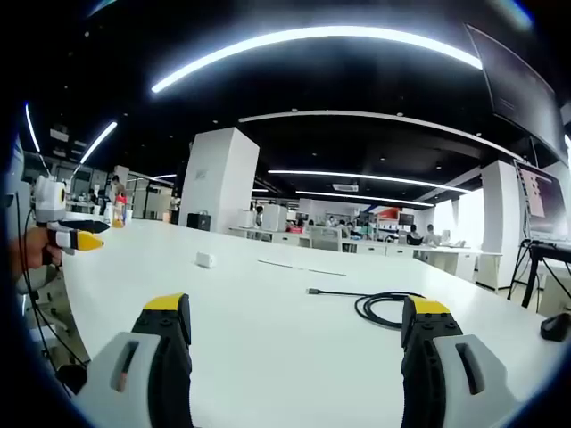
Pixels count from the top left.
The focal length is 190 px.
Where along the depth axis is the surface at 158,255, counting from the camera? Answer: 0.45 metres
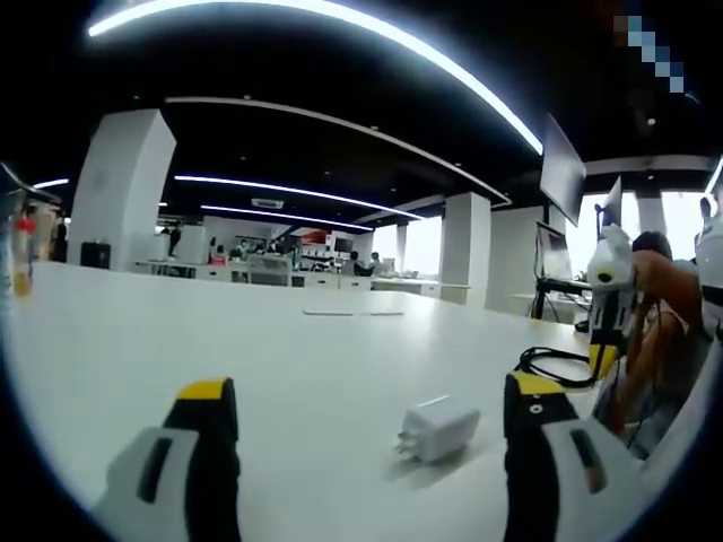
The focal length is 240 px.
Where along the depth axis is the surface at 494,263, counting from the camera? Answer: 5.05 metres
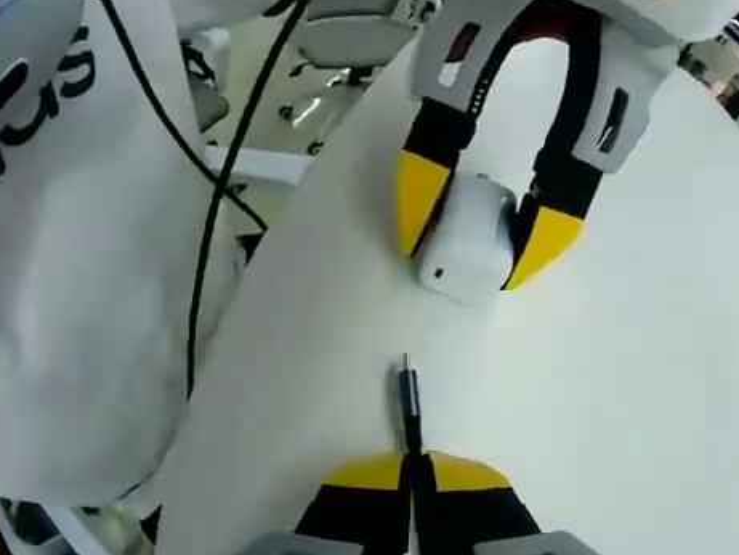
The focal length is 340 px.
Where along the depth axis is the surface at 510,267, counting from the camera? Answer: 0.14 metres
